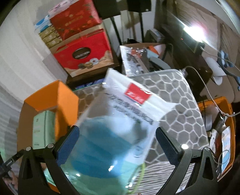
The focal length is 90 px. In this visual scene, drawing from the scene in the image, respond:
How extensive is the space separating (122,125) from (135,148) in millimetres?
48

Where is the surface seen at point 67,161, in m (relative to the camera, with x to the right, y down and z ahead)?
(-0.076, 0.093, 0.100)

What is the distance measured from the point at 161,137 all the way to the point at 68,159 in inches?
5.24

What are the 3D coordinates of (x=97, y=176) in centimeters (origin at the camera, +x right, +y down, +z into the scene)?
(-3.1, 11.7, 10.2)

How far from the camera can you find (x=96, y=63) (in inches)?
21.98

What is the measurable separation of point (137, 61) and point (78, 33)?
417 millimetres

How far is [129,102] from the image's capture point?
0.17 meters

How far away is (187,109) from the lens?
189 mm

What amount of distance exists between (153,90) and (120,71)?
415 mm

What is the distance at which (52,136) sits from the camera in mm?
160

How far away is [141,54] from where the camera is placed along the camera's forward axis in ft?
1.78

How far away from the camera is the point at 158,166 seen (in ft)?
0.48

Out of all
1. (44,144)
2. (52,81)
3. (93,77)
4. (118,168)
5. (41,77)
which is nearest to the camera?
(118,168)

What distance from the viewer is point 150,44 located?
56.1 cm

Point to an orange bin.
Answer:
[226,105]

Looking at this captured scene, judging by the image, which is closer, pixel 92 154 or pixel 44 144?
pixel 92 154

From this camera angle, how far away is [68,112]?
0.646 feet

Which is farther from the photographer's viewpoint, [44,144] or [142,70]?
[142,70]
